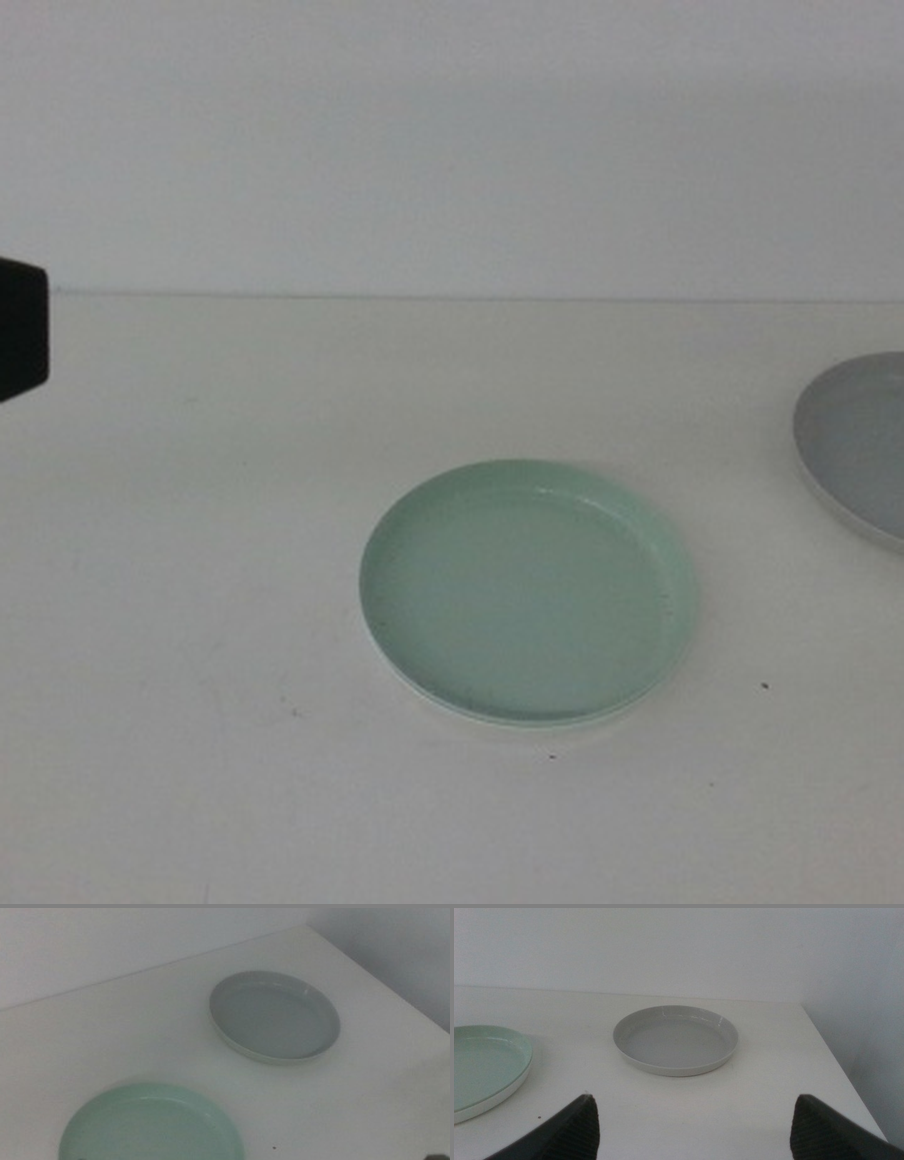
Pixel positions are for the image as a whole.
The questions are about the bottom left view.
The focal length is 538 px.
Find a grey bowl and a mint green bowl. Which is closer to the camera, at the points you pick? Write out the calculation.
Grey bowl: at (275, 1016), depth ≈ 73.9 cm
Mint green bowl: at (151, 1158), depth ≈ 55.9 cm
Compare the depths: 55.9 < 73.9
Closer to the camera: mint green bowl
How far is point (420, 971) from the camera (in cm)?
95.2
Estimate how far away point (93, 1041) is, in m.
0.66
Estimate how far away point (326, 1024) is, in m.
0.74
